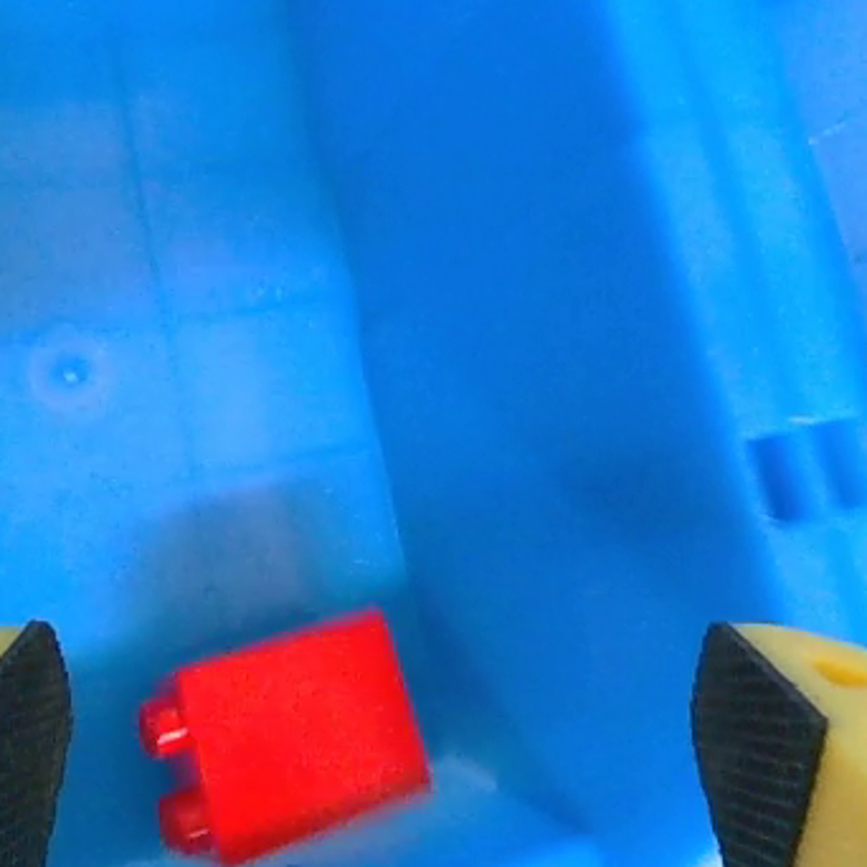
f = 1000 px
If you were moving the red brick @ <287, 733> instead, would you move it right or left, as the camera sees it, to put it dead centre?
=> Right.
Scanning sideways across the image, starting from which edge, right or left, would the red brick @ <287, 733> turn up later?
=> Right.
